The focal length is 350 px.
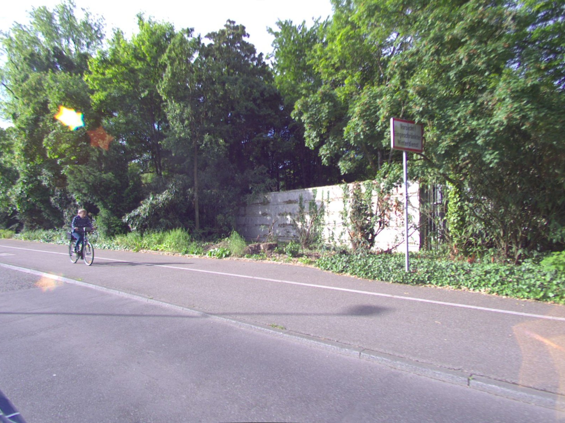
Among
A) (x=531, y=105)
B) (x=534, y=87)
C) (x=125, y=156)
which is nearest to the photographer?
(x=534, y=87)

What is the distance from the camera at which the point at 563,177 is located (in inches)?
305

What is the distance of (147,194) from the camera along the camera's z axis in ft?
48.3

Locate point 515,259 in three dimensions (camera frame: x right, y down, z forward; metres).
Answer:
(3.92, 0.80, 6.18)

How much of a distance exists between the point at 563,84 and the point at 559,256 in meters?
3.11

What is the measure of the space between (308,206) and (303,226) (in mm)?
2308

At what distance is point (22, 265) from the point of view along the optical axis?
8196 millimetres

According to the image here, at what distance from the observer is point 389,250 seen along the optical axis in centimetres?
758

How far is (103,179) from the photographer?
16.5 meters

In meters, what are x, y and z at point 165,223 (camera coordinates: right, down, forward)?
(-4.67, 0.46, 13.75)

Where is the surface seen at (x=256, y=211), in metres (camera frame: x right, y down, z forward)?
(-1.42, -0.01, 19.29)

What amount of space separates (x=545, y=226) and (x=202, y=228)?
13.2 m

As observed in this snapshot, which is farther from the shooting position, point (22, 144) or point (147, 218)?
point (22, 144)

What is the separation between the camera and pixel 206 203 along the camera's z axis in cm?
2045

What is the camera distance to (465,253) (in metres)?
6.91

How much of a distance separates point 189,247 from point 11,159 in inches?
830

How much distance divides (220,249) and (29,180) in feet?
57.5

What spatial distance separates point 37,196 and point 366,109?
1006 inches

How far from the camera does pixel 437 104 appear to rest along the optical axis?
7020 millimetres

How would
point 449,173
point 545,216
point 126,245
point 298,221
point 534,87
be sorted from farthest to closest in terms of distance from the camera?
point 298,221 → point 126,245 → point 449,173 → point 545,216 → point 534,87

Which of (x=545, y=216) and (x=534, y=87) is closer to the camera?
(x=534, y=87)

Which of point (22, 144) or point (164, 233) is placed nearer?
point (164, 233)

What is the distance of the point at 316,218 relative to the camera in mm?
15904
